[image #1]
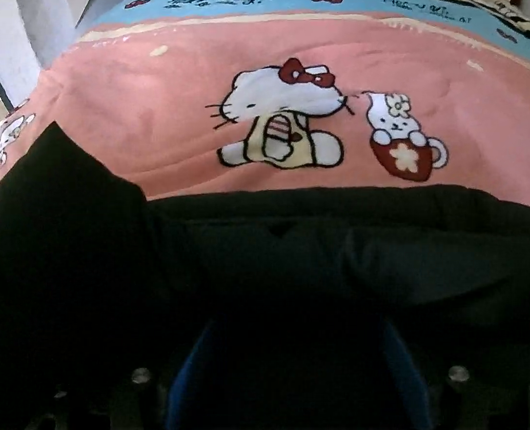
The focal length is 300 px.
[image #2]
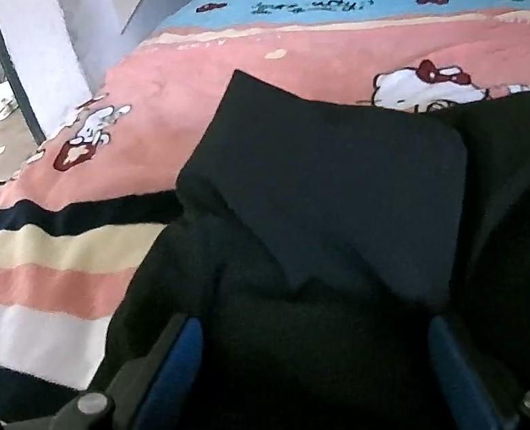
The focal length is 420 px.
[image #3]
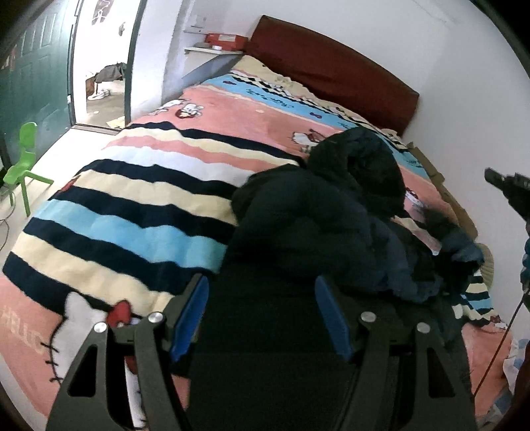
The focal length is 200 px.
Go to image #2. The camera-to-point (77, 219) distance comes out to 13.8 in.
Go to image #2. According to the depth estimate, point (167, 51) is 28.2 in from the camera.
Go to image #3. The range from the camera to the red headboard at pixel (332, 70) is 45.7 in.
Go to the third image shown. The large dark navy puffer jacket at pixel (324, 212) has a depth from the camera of 10.4 in.
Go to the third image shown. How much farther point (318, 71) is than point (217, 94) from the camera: 17.5 in.
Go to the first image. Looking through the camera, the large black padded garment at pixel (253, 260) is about 4.7 in away.
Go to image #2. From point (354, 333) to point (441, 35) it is 24.4 in.
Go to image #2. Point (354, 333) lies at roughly 4.9 in from the camera.
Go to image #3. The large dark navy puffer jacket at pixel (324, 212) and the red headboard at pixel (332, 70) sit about 60.3 in from each other.
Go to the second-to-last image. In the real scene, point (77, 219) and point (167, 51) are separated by 18.7 in, point to point.
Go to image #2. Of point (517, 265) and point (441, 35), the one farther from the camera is point (441, 35).
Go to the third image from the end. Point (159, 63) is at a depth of 15.0 in.
